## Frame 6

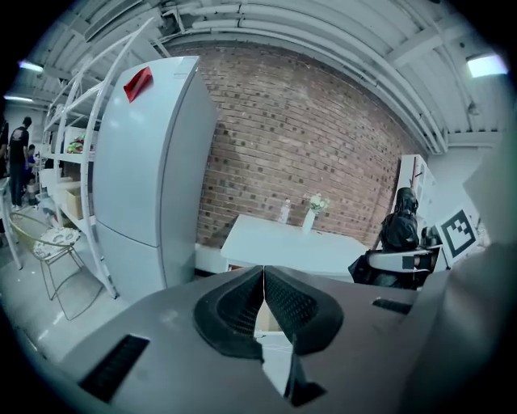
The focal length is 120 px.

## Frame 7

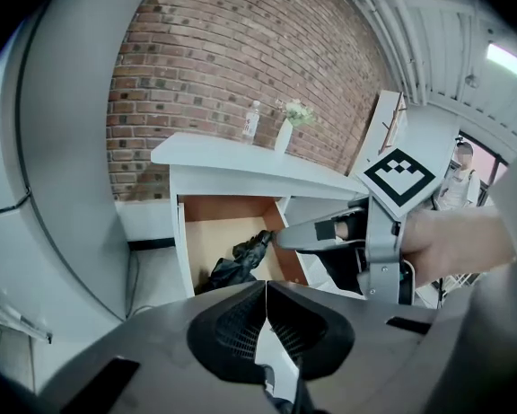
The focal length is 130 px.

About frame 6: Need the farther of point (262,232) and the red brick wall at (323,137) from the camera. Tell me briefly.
The red brick wall at (323,137), it's more distant.
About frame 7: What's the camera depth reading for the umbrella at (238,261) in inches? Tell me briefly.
Maybe 12.4 inches.
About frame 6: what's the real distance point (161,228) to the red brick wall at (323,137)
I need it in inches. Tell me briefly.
Approximately 51.0 inches.
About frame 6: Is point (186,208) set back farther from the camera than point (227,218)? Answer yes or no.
No.
